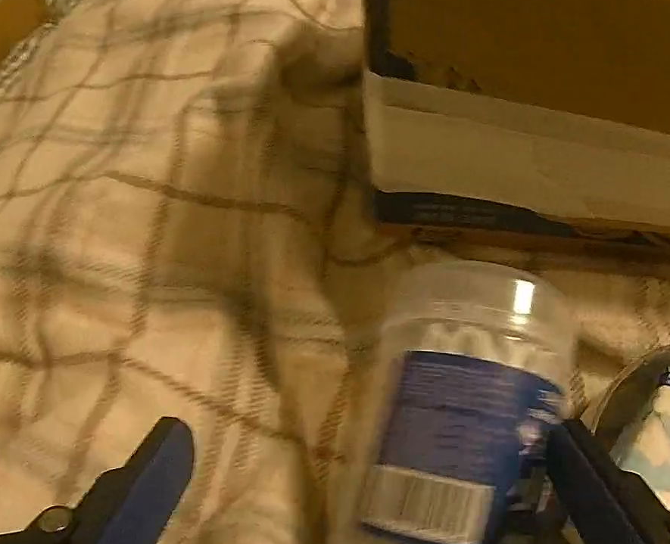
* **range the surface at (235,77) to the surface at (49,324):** 138mm
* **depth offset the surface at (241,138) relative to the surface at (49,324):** 29mm
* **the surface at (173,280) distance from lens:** 186mm
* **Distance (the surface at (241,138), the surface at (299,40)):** 80mm
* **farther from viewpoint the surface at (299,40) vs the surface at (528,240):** the surface at (299,40)
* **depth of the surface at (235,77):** 204mm
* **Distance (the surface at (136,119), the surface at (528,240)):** 200mm
